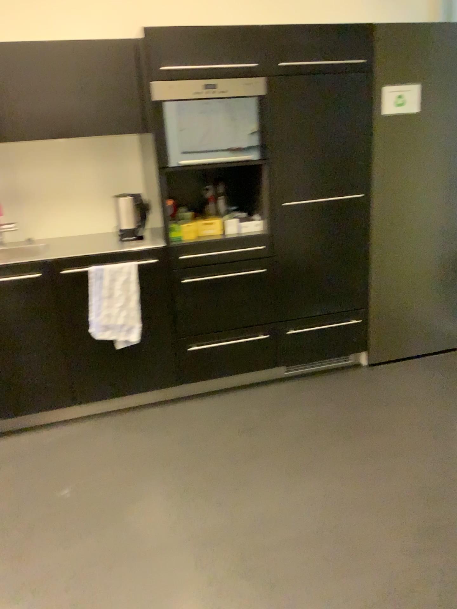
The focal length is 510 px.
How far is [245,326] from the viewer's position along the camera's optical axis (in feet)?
9.24

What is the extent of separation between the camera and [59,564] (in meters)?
1.78

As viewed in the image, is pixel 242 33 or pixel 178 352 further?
pixel 178 352

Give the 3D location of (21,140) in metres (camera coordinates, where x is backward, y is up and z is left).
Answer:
(-2.50, 0.78, 1.01)

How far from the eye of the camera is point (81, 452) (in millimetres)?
2424

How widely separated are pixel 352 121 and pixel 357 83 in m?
0.19

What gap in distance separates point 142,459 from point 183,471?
0.22 metres

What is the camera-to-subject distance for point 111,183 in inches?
117

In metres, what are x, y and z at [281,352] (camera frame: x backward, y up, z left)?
(-2.94, -0.31, -0.31)

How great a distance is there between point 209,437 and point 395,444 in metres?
0.87

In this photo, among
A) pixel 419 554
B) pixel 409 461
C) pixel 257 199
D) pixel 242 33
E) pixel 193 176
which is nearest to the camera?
pixel 419 554

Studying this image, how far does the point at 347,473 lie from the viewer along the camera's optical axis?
2.15m

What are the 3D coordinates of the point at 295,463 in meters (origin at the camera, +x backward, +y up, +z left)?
(-2.24, -0.73, -0.30)

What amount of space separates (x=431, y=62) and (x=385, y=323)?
58.0 inches

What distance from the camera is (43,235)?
2.94 metres

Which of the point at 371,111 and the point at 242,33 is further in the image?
the point at 371,111

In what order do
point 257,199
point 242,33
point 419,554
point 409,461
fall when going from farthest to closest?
point 257,199 > point 242,33 > point 409,461 > point 419,554

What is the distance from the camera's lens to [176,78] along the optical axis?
2361 mm

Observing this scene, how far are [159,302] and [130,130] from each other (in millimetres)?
882

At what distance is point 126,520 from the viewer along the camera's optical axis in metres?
1.96

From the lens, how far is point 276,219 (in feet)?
8.87

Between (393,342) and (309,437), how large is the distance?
3.41 ft

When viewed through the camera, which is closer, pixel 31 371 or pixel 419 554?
pixel 419 554
